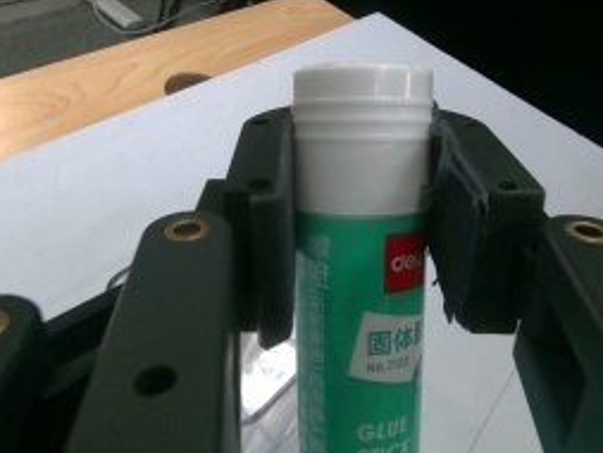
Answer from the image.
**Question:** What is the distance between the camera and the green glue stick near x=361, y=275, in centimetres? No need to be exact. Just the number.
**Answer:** 9

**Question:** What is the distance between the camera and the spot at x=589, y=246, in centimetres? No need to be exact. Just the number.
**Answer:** 7

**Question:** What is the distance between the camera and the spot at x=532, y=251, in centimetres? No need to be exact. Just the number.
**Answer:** 8

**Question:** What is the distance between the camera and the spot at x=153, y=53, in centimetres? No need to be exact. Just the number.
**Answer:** 45

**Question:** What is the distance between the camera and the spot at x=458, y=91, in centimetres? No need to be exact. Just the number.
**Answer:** 49

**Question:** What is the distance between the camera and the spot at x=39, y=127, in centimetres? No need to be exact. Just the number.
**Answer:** 36

